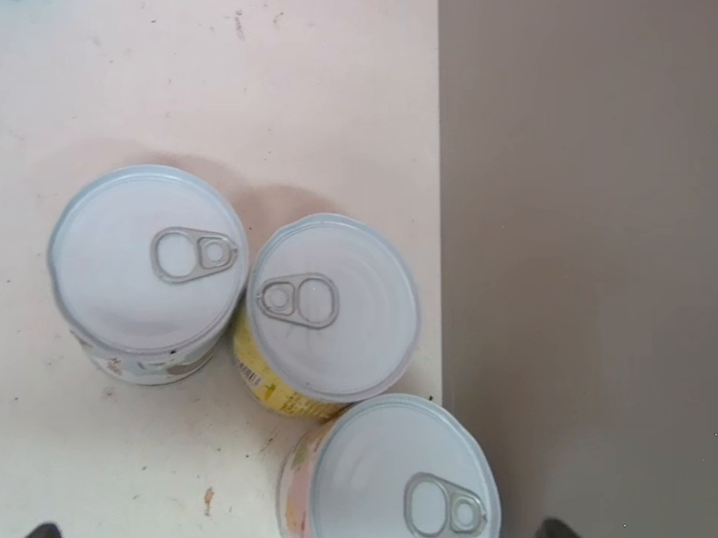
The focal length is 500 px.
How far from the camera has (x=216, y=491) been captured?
0.22 metres

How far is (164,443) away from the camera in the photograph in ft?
0.72

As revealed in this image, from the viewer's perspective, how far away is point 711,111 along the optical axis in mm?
163

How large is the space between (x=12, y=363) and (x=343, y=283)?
0.15 meters

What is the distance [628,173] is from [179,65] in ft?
0.78

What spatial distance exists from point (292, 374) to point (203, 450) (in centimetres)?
6.9

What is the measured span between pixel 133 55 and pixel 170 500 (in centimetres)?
22.8

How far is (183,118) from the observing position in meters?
0.28

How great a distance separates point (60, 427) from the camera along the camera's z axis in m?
0.21

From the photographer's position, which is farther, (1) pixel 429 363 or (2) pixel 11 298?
(1) pixel 429 363

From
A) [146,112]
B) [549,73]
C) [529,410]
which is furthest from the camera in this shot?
[146,112]

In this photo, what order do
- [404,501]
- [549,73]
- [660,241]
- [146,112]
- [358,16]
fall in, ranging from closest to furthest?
1. [660,241]
2. [404,501]
3. [549,73]
4. [146,112]
5. [358,16]

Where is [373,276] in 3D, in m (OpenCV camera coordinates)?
(0.005, 0.003, 0.219)

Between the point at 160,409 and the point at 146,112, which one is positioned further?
the point at 146,112

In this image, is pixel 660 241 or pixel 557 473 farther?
pixel 557 473

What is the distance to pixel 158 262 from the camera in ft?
0.61

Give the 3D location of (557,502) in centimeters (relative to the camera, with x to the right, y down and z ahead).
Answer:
(6.9, 7.8, 19.1)

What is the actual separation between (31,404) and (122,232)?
8.9 centimetres

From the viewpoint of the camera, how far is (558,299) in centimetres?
20.9

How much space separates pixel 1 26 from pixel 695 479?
14.06 inches

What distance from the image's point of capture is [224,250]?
0.20m

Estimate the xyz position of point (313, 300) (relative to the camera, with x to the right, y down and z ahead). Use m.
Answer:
(-0.020, 0.012, 0.205)

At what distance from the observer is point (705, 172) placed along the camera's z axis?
161 millimetres
